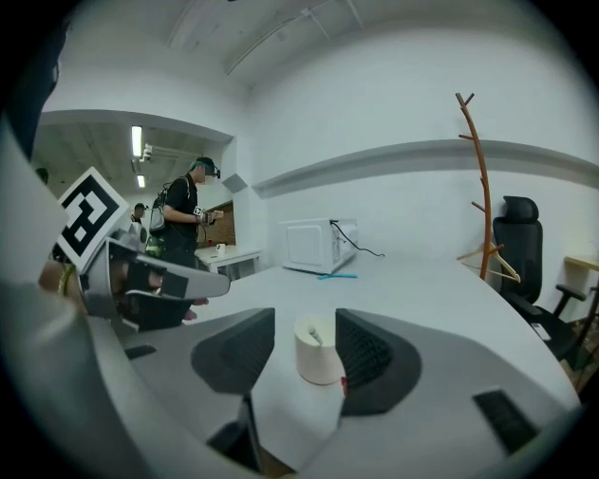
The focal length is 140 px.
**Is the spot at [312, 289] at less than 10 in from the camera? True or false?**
false

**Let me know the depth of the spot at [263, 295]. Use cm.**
About 47.5 cm.

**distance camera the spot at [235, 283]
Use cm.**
It's roughly 59.1 cm from the lens.

